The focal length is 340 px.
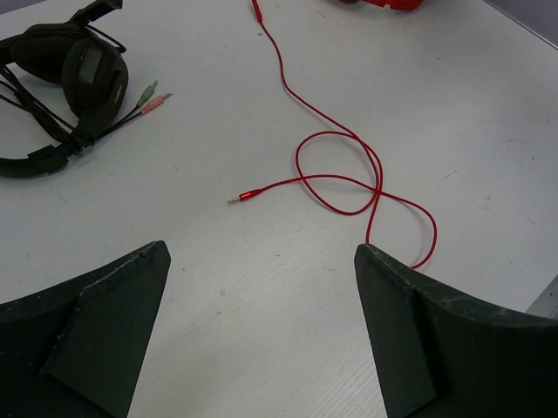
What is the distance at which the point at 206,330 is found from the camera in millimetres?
314

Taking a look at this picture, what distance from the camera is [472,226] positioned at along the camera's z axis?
1.270 feet

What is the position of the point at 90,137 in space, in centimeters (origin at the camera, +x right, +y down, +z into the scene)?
(-19.6, -8.1, 36.5)

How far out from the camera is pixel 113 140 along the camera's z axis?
395mm

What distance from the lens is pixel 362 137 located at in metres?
0.430

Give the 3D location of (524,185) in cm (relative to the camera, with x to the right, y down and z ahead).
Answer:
(31.3, -3.4, 42.0)

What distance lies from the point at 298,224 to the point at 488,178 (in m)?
0.251

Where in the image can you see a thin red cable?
(377,187)

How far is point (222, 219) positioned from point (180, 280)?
76 mm

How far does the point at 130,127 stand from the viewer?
1.326 feet

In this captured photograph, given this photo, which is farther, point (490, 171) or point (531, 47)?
point (531, 47)

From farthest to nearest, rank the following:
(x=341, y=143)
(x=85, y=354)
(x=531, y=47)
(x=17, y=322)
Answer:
(x=531, y=47)
(x=341, y=143)
(x=85, y=354)
(x=17, y=322)

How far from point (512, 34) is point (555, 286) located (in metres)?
0.423

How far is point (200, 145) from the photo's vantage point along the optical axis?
0.402m

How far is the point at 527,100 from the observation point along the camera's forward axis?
48.6 cm

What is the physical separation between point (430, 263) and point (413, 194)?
8.4 centimetres

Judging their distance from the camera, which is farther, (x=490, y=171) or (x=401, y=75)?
(x=401, y=75)

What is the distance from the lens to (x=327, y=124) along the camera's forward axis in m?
0.433
